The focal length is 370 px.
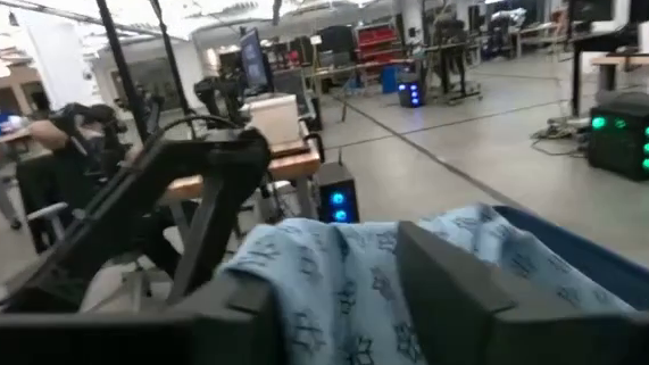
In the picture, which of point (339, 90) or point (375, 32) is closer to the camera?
point (375, 32)

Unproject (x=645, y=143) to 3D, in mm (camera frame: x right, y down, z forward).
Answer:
(2166, -262, 2499)

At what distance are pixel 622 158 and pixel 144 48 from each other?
4.86 meters

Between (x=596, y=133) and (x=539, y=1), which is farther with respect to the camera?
(x=539, y=1)

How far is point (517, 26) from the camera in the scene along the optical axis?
522.2 centimetres

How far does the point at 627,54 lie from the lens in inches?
102.19

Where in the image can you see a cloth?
[331, 312]

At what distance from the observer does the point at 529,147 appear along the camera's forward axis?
345.0cm

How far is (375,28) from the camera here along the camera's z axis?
542.6cm

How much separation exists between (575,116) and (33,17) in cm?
634.0

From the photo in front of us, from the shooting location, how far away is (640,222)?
2.13 m

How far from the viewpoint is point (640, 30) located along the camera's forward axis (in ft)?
8.20

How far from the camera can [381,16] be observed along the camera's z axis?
5.25 m

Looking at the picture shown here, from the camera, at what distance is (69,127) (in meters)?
1.65

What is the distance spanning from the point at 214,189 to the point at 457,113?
197.18 inches

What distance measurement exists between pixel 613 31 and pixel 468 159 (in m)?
1.47

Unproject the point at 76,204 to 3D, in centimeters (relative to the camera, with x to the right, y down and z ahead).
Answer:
(-126.8, 11.0, 185.4)

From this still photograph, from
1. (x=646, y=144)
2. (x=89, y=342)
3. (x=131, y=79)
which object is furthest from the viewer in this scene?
(x=646, y=144)
